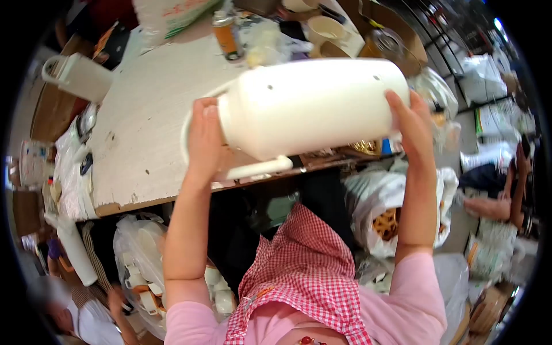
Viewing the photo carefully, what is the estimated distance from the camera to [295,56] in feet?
1.251

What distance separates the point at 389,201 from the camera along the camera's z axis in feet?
1.728

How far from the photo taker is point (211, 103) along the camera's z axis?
0.794 feet

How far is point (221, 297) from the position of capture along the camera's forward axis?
0.507 m

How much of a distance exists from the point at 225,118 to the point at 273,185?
0.862m

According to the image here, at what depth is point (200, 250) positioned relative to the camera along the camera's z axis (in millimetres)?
273

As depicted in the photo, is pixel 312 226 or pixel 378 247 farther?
pixel 378 247

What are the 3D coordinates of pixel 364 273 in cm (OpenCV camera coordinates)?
(34.4, 36.6, 55.4)

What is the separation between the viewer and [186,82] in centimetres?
45.5

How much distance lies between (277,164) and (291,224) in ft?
1.225

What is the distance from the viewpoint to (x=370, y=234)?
1.857ft

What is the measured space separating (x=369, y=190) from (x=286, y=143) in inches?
25.64

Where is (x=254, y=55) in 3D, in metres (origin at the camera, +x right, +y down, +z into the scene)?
(-0.059, -0.325, 0.380)

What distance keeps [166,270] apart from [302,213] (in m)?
0.436

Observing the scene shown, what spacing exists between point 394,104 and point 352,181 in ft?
2.413

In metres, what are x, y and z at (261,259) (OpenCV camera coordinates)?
(-0.042, 0.237, 0.482)

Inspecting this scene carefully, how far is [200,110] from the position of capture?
239 mm

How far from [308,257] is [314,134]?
1.193 ft

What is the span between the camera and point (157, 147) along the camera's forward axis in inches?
17.44
